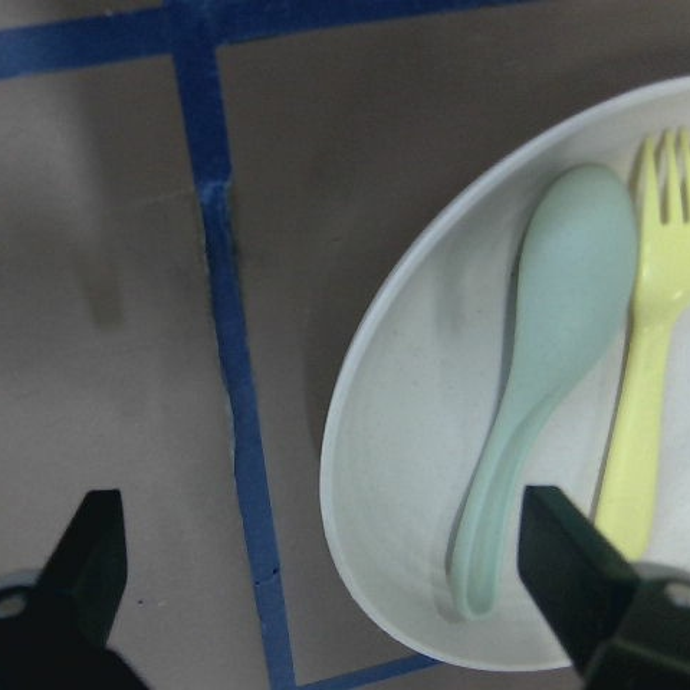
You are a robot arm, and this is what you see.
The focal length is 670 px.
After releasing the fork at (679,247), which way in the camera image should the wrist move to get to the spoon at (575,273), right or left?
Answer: Left
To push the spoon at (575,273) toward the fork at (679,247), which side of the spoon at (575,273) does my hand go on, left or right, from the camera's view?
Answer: Left
